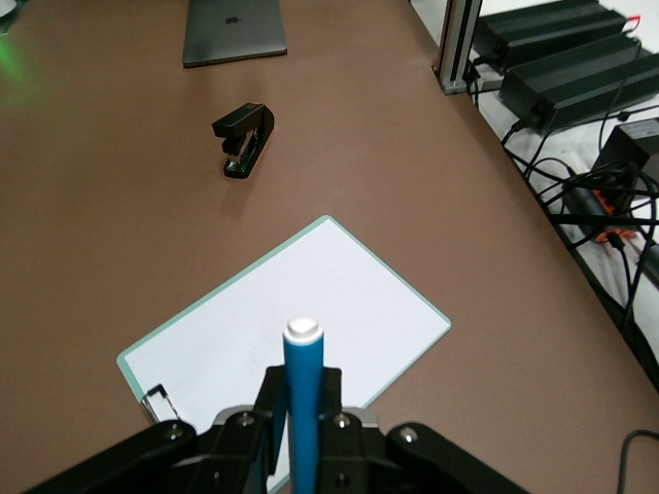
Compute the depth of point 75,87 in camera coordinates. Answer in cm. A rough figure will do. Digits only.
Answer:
77
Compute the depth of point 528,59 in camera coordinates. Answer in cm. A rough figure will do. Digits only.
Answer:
71
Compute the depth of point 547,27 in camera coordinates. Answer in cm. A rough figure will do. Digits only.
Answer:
72
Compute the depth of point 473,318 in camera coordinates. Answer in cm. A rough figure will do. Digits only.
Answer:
45
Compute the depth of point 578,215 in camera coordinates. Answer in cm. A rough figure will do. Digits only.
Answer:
50
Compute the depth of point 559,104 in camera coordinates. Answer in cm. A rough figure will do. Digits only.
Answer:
59
